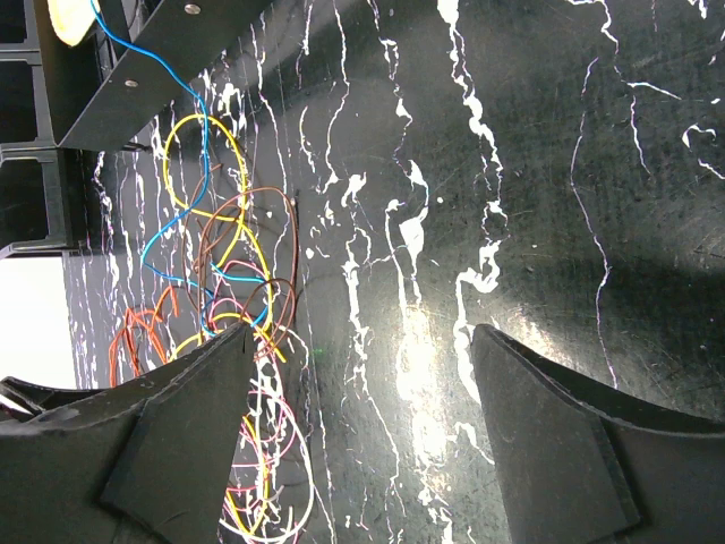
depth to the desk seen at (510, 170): 18.4 centimetres
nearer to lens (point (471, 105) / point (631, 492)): Point (631, 492)
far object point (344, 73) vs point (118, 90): Point (118, 90)
